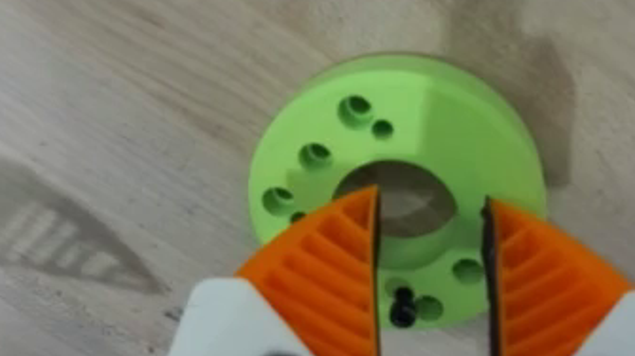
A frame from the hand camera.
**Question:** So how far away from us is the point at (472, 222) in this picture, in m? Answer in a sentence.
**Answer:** Looking through the camera, the point at (472, 222) is about 0.206 metres away.

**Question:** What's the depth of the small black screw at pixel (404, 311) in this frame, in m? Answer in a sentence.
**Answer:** From the viewpoint of this photo, the small black screw at pixel (404, 311) is 0.217 metres away.

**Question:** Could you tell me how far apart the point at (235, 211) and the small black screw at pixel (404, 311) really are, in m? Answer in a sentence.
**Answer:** The distance from the point at (235, 211) to the small black screw at pixel (404, 311) is 0.066 metres.

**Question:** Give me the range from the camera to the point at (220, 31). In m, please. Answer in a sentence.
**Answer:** Measured from the camera, the point at (220, 31) is 0.209 metres away.

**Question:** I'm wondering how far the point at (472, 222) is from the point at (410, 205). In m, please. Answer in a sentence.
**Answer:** The point at (410, 205) and the point at (472, 222) are 0.024 metres apart.

